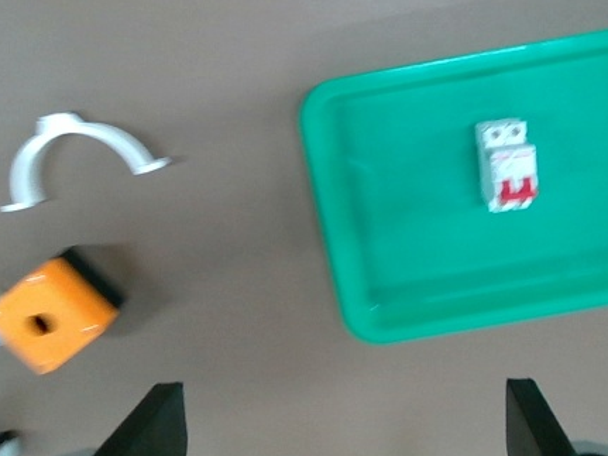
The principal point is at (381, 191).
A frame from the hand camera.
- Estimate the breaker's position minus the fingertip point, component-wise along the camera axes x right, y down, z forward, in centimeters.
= (11.4, -8.1, 28.9)
